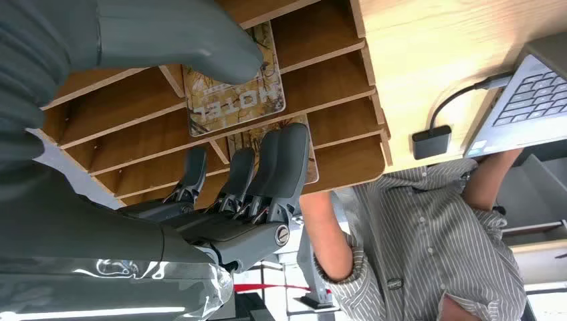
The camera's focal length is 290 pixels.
Q1. how far away is the spot at pixel (395,128) from the camera in this shot
A1. The camera is 36.6 centimetres from the spot at pixel (395,128).

